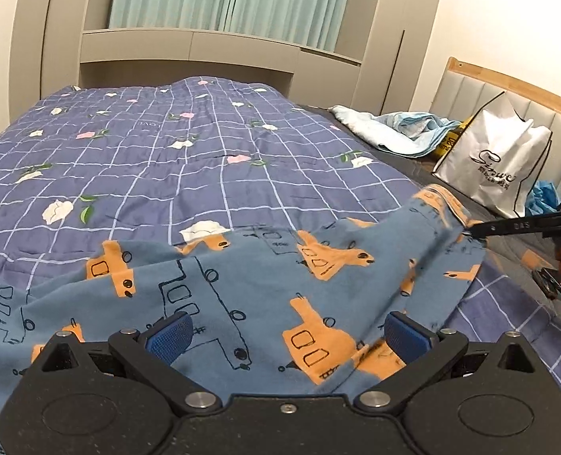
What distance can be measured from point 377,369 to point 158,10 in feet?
7.925

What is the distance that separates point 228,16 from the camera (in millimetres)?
1780

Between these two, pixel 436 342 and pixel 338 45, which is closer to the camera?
pixel 436 342

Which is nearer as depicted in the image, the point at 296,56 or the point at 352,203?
the point at 352,203

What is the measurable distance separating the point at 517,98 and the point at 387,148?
0.948 m

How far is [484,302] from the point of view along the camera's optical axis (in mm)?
268

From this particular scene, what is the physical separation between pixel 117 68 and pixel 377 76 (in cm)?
181.3

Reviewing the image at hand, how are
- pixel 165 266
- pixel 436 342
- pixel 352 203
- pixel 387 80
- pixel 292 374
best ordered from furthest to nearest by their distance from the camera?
pixel 387 80
pixel 352 203
pixel 165 266
pixel 292 374
pixel 436 342

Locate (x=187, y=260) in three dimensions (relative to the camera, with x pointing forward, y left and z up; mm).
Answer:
(224, 72, -25)

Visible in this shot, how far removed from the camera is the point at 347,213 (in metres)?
0.398

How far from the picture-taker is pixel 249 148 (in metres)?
0.538

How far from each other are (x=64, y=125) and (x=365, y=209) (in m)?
0.720

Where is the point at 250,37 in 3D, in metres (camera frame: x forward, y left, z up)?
(1.564, 0.191, 1.175)

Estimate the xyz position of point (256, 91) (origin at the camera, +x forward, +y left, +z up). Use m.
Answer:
(1.116, 0.099, 0.550)

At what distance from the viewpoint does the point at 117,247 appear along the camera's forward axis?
24.0 centimetres

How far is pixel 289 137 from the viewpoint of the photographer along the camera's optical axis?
25.98 inches

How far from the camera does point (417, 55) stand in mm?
1883

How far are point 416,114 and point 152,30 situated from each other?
1.523m

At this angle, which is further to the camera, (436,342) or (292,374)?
(292,374)

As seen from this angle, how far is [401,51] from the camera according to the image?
1.838 m

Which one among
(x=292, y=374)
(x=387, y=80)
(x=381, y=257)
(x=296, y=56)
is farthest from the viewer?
(x=387, y=80)

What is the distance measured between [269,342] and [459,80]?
188.6cm

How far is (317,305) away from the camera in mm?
220
